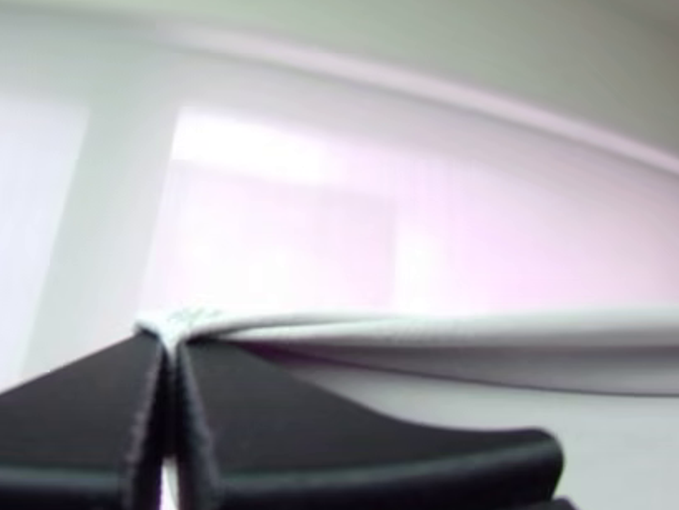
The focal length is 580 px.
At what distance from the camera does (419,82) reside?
0.92 meters

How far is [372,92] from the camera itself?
90.6cm

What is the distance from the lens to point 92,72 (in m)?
0.79

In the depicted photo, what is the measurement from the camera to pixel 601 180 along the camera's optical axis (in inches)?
38.77

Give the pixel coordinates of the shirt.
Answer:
[576, 362]

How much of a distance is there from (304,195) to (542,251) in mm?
401

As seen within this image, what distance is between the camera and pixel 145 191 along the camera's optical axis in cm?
74.8

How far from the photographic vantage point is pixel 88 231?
2.324 feet

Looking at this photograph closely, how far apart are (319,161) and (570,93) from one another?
549mm

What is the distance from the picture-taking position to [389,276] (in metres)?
0.81

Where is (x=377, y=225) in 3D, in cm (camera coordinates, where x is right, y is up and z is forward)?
(5.5, 4.2, 82.8)

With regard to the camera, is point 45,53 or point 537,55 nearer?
point 45,53

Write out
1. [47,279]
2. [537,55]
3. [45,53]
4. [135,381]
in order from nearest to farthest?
1. [135,381]
2. [47,279]
3. [45,53]
4. [537,55]

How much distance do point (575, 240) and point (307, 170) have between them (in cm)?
47.4

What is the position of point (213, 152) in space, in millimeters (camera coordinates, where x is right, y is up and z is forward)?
(-178, 147, 794)

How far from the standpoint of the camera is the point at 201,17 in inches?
33.44

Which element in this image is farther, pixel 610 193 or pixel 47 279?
pixel 610 193

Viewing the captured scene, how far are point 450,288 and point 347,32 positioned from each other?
0.45m
